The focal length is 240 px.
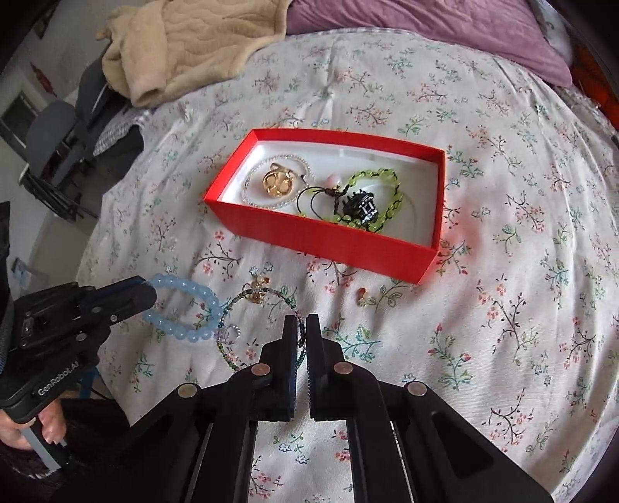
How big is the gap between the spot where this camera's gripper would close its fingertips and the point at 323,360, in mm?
46

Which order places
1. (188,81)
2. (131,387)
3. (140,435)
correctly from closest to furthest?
(140,435), (131,387), (188,81)

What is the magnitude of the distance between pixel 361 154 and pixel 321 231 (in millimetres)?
88

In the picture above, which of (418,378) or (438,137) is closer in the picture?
(418,378)

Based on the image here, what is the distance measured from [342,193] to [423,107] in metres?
0.22

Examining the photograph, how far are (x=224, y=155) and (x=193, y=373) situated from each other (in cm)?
28.3

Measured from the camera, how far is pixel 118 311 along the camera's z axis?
11.5 centimetres

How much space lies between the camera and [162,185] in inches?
13.28

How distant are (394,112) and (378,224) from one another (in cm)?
20.5

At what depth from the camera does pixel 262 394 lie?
0.235ft

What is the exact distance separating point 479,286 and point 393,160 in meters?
0.13

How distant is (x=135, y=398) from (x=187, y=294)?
156 millimetres

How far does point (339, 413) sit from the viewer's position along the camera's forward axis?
0.07 metres

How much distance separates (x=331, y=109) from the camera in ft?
0.93

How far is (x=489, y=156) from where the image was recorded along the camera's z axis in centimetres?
20.0

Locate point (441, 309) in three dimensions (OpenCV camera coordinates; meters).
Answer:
(0.111, 0.038, 0.167)

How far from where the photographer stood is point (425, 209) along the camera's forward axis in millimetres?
163

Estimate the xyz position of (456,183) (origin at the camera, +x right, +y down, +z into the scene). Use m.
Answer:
(0.163, -0.083, 0.205)

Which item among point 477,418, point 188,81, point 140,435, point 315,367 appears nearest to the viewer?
point 140,435

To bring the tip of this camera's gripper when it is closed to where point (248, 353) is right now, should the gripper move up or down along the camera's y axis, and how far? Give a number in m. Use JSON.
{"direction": "down", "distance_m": 0.044}

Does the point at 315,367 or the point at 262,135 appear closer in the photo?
the point at 315,367

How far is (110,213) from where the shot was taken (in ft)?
1.25

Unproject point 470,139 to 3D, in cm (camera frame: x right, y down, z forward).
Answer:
(20.9, -15.3, 21.4)

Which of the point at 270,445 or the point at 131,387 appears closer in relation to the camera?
the point at 270,445

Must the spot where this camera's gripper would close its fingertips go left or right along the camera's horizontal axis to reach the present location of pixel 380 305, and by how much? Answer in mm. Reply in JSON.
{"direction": "right", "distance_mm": 61}

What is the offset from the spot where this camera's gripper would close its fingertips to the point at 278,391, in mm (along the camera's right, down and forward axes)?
(-10, 7, -57)

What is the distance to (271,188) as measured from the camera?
0.20 m
